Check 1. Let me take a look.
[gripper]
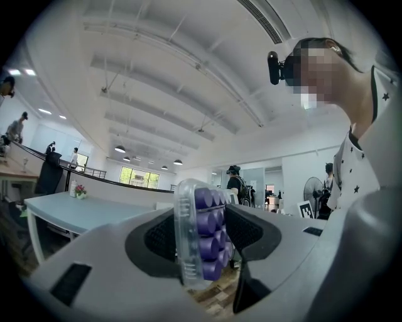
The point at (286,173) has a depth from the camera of 7.1 feet.
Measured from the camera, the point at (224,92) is 7.4 feet away.
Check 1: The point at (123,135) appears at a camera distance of 14.9 feet.
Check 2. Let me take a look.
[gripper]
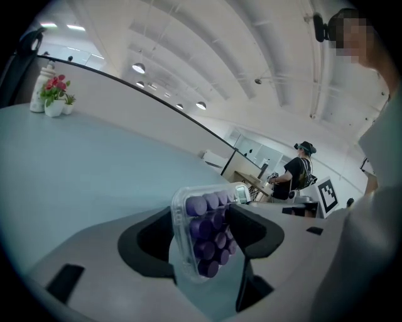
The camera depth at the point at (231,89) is 12.0 feet.
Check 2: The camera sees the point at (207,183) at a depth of 1.4 feet.
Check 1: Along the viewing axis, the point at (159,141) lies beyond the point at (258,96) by 11.3 feet.
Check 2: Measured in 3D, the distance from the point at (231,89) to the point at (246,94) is 2.5 feet.
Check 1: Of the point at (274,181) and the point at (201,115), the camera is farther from the point at (274,181).
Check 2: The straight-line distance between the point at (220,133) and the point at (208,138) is 13.5 feet.
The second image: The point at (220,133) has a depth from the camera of 15.4 feet.
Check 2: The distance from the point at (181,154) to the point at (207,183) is 1.0 feet.
